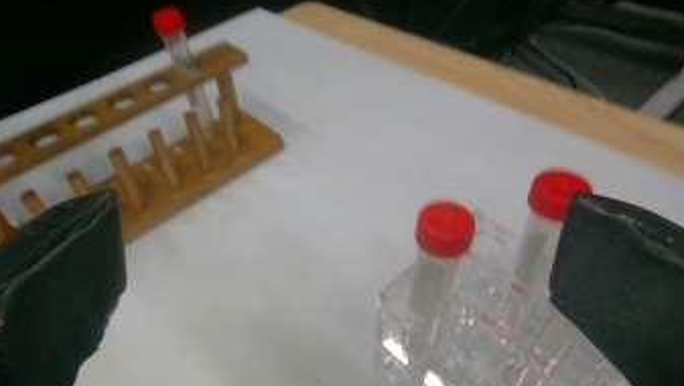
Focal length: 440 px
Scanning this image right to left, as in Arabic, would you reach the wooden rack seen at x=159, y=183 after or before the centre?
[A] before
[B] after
B

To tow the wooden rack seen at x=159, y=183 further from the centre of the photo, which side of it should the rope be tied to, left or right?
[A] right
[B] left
B

